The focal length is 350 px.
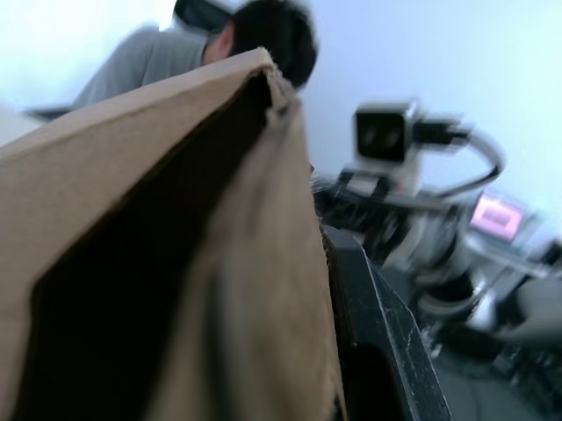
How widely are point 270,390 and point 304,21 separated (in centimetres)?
93.0

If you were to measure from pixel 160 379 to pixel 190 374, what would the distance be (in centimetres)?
2.1

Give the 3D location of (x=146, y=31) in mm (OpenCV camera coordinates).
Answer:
(-351, -467, 899)

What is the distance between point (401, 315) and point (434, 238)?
0.846ft

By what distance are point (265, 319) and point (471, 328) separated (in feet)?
1.204

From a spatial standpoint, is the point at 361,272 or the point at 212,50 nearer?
the point at 361,272

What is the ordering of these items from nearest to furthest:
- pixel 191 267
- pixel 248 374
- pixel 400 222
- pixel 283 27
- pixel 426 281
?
pixel 248 374 < pixel 191 267 < pixel 400 222 < pixel 426 281 < pixel 283 27

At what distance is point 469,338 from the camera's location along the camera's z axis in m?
0.353

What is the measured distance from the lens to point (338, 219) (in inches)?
8.88

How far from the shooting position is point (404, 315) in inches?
2.54

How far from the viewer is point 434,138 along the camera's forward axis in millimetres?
223

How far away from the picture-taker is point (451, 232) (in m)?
0.303

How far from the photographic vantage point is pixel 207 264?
0.076 meters

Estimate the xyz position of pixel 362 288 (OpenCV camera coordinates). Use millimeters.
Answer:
(16, 15, 66)

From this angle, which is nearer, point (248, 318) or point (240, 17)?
point (248, 318)

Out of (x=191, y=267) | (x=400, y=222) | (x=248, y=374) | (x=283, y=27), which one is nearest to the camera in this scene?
(x=248, y=374)

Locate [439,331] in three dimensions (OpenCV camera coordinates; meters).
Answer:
(0.164, 0.125, 0.356)

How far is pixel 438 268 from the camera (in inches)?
12.51

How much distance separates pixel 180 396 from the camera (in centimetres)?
6.1

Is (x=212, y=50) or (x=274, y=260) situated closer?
(x=274, y=260)

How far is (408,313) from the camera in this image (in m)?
0.065

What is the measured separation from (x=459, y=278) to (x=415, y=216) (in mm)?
160

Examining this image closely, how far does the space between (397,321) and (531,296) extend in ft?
1.172
